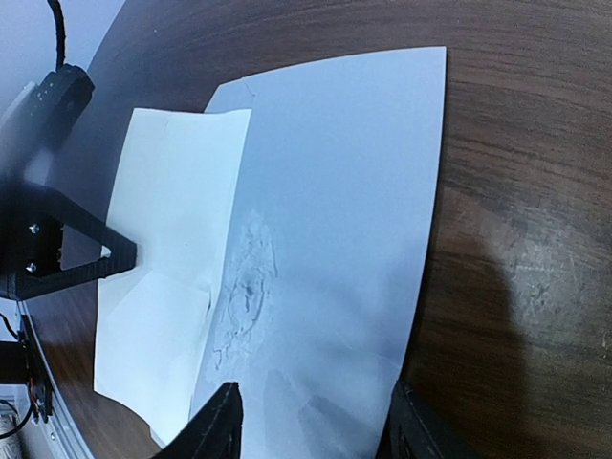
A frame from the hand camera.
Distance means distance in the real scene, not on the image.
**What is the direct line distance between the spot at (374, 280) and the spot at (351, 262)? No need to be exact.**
11 mm

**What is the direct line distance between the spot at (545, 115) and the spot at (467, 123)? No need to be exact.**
29 mm

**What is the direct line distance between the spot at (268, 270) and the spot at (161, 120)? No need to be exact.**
116 mm

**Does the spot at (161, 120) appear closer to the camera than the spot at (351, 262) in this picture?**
No

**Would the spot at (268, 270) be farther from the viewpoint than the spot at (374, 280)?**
Yes

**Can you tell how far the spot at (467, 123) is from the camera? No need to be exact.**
99 mm

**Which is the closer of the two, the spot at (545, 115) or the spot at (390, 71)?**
The spot at (545, 115)

